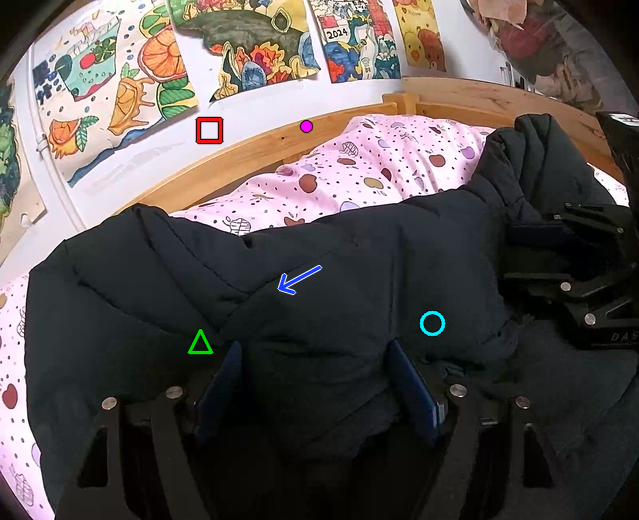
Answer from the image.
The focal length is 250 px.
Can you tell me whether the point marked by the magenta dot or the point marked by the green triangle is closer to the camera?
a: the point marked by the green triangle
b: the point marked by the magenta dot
a
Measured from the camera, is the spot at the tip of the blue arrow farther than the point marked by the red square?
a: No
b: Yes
a
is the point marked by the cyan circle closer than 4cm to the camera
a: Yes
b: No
b
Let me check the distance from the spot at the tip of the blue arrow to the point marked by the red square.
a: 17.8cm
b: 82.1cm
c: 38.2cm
c
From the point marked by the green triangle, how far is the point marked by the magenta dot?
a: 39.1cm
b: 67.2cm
a
